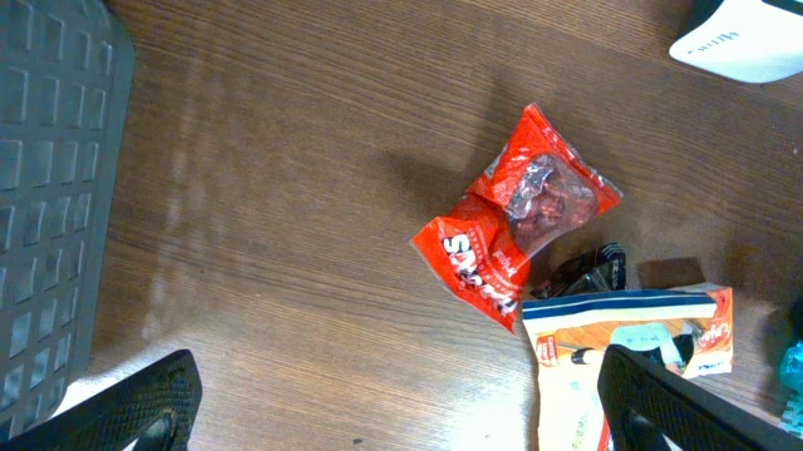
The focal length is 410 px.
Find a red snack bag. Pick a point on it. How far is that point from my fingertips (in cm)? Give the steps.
Where the fingertips would meet: at (398, 370), depth: about 9.5 cm
Red snack bag: at (540, 193), depth: about 30.8 cm
Ahead = object depth - fingertip depth = 30.8 - 9.5 = 21.3 cm
Right of the fingertips: about 10.5 cm
Down from the fingertips: about -5.9 cm
Total distance = sqrt(ahead^2 + right^2 + down^2) = sqrt(21.3^2 + 10.5^2 + (-5.9)^2) = 24.5 cm
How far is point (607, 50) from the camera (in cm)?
32.5
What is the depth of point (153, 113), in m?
0.327
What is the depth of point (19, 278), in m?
0.239
